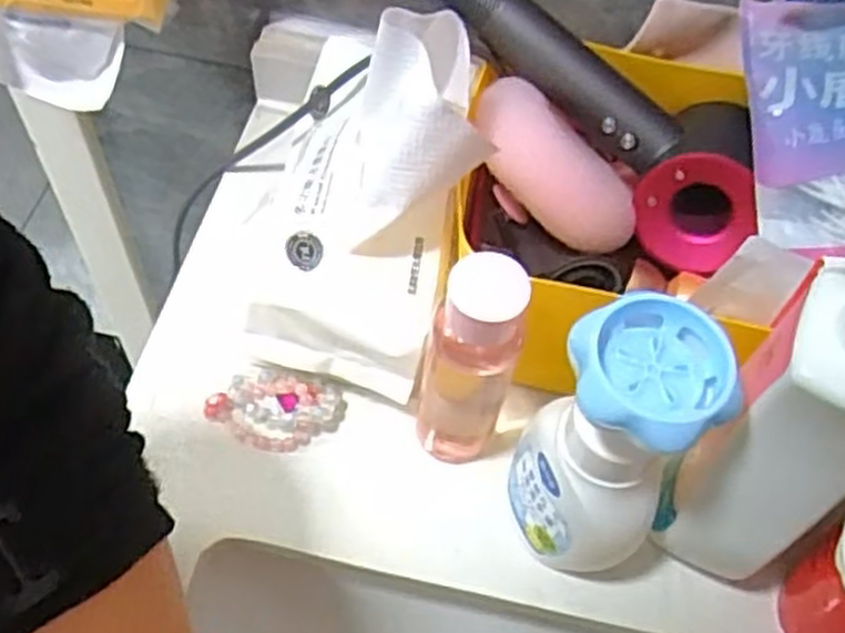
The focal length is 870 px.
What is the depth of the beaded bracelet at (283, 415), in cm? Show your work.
Edges: (209, 396), (339, 427)
Physical span ≈ 7.9 cm
Apparent span = √((339 − 209)² + (427 − 396)²) = 134 px
Distance = focal length × physical span ÷ apparent span = 870 × 7.9 ÷ 134 = 51.3 cm
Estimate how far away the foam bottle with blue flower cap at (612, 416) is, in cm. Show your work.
Edges: (701, 309), (528, 548)
Physical span ≈ 14.5 cm
Apparent span = √((701 − 528)² + (548 − 309)²) = 295 px
Distance = focal length × physical span ÷ apparent span = 870 × 14.5 ÷ 295 = 42.8 cm
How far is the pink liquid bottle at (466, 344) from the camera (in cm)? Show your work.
Edges: (498, 252), (446, 462)
Physical span ≈ 11.5 cm
Apparent span = √((498 − 446)² + (462 − 252)²) = 216 px
Distance = focal length × physical span ÷ apparent span = 870 × 11.5 ÷ 216 = 46.3 cm
